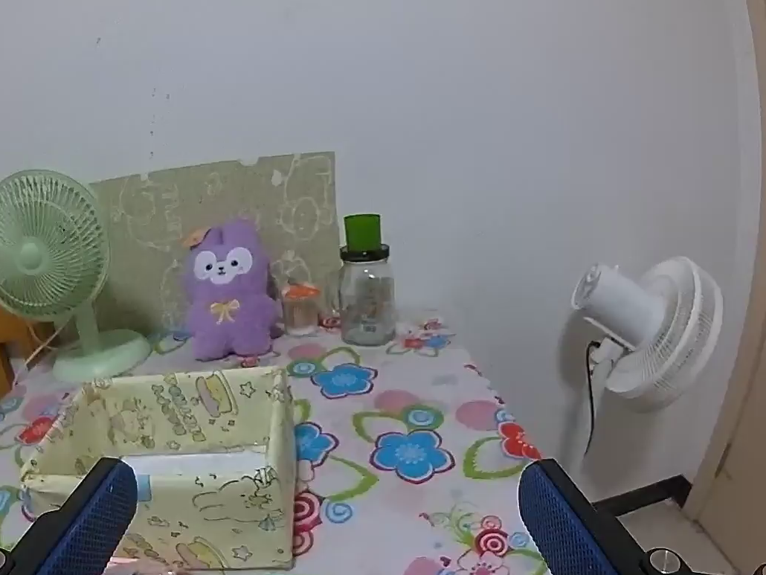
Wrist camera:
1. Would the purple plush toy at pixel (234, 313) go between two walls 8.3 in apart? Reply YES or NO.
YES
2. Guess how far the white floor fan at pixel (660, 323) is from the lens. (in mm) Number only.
616
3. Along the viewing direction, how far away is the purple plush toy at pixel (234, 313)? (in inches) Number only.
25.6
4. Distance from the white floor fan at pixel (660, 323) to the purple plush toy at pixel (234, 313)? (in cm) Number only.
68.6
